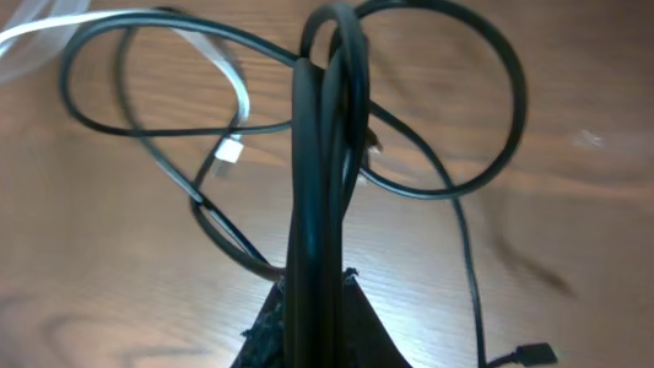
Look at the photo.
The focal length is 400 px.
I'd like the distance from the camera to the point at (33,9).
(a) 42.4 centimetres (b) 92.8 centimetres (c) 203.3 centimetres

a

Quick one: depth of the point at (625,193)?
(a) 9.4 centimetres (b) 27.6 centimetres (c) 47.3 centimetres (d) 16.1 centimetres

b

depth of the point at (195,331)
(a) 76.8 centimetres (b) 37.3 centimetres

b

